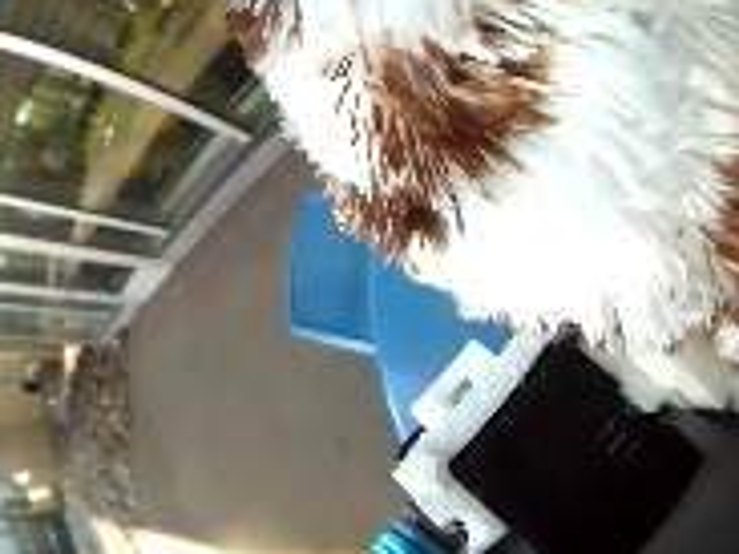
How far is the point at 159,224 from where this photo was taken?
1971 millimetres

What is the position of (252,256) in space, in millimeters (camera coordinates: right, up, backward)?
(-716, 121, -1805)

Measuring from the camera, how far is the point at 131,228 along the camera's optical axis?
72.42 inches

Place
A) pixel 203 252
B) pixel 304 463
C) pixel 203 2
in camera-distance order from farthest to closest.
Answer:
pixel 203 252
pixel 304 463
pixel 203 2

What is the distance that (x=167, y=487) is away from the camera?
7.512ft

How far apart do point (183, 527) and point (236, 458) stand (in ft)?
5.165

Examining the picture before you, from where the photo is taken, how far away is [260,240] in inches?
69.89

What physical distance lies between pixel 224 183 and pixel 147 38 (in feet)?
3.196

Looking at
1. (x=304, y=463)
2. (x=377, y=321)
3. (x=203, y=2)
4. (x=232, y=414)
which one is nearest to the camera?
(x=377, y=321)

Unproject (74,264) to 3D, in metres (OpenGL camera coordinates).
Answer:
(-2.571, 0.085, -1.988)

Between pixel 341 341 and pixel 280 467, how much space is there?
1.184m

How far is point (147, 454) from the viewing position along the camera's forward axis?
8.489 ft

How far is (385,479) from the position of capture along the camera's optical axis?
1196mm

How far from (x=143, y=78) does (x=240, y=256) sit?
117.4cm

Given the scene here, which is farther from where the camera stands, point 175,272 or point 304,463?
point 175,272

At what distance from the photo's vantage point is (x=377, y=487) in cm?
120.9

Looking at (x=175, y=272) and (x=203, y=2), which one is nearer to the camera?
(x=203, y=2)

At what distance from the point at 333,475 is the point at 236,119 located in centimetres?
190.9

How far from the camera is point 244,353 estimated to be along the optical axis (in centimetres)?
175.4

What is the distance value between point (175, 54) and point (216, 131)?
527 millimetres

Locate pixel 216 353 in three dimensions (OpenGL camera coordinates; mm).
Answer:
(-1038, -531, -1922)

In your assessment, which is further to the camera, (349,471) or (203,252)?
(203,252)

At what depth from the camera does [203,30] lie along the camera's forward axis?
3.371ft
